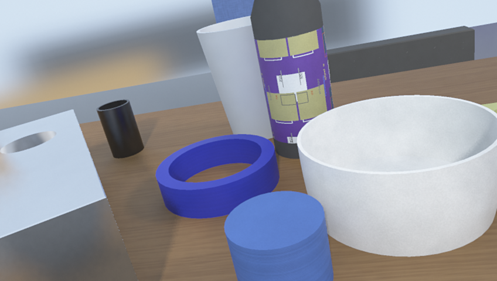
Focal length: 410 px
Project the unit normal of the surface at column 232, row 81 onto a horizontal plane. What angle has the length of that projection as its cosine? 6°
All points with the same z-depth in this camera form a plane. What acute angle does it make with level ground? 68°
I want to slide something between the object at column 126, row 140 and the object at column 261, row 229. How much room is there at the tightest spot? 24 centimetres
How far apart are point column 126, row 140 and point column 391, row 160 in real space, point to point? 27 centimetres
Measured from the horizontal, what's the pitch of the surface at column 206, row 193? 90°
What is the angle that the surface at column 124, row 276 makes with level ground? 90°
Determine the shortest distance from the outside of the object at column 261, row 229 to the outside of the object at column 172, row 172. 5 centimetres
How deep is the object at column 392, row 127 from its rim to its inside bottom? 5 centimetres
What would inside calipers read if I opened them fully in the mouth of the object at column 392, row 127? 11 centimetres
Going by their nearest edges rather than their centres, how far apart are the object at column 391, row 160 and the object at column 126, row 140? 22 centimetres
